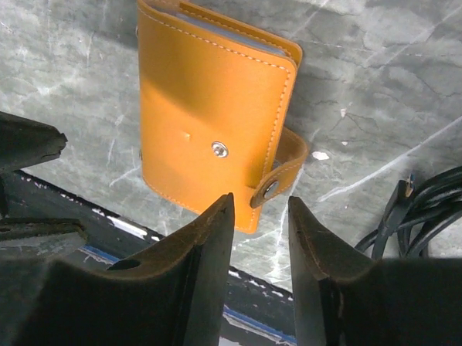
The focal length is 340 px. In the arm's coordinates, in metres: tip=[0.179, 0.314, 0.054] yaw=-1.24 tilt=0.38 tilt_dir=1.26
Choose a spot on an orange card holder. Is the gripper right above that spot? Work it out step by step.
Orange card holder: pixel (219, 67)
Spot straight below the gripper: (265, 190)
Error right in the image ≈ -0.018 m
Error up in the image ≈ 0.055 m
Image right, in the arm's axes = (cos(yaw), sin(yaw)) = (cos(-1.24), sin(-1.24)) = (0.325, -0.946)
Image up, in the arm's axes = (-sin(yaw), cos(yaw)) = (0.946, 0.325)
Move = error right · image right + error up · image up = -0.018 · (0.325, -0.946) + 0.055 · (0.946, 0.325) = (0.046, 0.035) m
Target = tip + move = (0.179, 0.314) + (0.046, 0.035) = (0.225, 0.349) m
Distance to move = √(0.046² + 0.035²) = 0.058 m
Lined up (within 0.02 m)? 0.058 ≥ 0.02, so no
